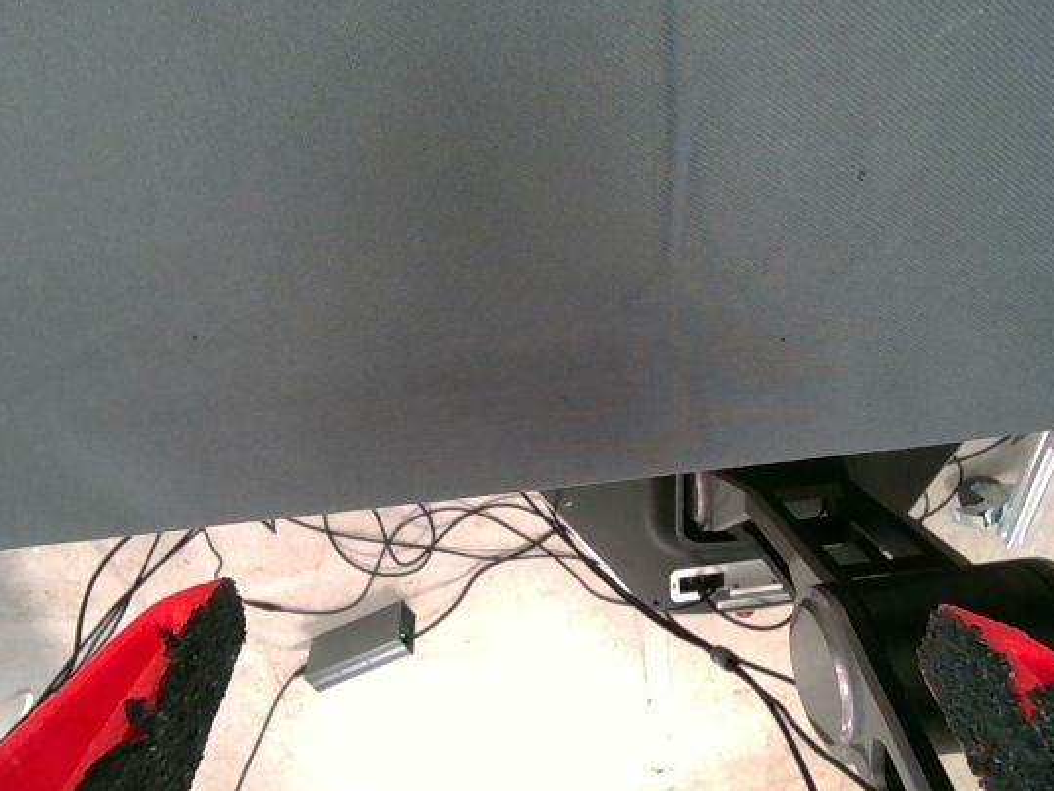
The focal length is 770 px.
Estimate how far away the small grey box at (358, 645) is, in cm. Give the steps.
Real span ≈ 21.8 cm
Edges: (305, 667), (413, 624)
Span in pixels = √((413 - 305)² + (667 - 624)²) = 116 px
Distance = focal length · real span / span in pixels = 770 · 21.8 / 116 = 144.7 cm
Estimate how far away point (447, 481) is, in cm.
22.7
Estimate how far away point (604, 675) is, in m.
1.56
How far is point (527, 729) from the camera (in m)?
1.63
